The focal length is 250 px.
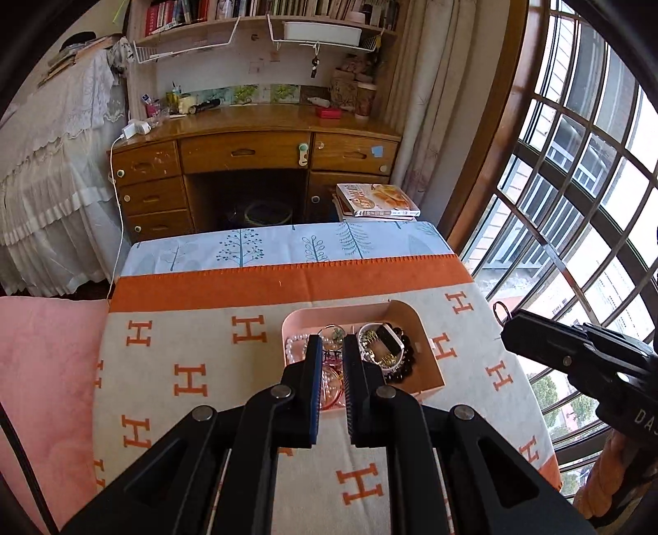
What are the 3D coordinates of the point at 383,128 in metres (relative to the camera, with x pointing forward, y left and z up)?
(0.882, -0.228, 0.615)

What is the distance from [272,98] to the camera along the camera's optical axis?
1.076 metres

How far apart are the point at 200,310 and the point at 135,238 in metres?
0.994

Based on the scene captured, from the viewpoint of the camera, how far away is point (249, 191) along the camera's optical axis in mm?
1216

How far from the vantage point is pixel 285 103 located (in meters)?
1.081

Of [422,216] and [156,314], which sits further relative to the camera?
[422,216]

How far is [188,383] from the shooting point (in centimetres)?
26.5

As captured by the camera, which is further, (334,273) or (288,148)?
(288,148)

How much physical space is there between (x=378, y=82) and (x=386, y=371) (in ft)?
4.116

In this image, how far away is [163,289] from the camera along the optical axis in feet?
1.144

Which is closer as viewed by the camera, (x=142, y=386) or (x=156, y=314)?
(x=142, y=386)

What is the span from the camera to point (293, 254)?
43.5cm

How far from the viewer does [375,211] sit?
0.739m

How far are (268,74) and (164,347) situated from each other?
4.387 feet

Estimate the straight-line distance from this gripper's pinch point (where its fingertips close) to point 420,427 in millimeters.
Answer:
74

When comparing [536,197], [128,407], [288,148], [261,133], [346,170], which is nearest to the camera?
[128,407]

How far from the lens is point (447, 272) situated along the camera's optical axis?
1.479 ft

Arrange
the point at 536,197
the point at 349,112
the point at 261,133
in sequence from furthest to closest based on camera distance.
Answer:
the point at 349,112 → the point at 261,133 → the point at 536,197

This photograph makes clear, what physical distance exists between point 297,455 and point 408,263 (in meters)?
0.366

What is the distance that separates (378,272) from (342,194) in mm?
450

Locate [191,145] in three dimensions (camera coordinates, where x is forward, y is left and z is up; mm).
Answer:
(731, 497, 488)

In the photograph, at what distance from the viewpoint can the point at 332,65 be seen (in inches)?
37.76

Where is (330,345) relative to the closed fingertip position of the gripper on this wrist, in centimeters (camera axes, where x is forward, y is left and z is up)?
(19.0, -0.3, -5.1)

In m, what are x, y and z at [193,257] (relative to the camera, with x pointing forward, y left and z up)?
(0.405, 0.239, 0.040)

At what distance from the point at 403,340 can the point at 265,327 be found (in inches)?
7.54

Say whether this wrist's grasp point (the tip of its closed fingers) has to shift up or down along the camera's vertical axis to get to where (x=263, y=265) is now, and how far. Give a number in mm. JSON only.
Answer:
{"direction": "up", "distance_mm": 57}

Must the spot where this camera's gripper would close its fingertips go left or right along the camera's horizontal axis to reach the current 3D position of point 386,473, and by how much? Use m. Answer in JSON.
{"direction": "right", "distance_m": 0.068}
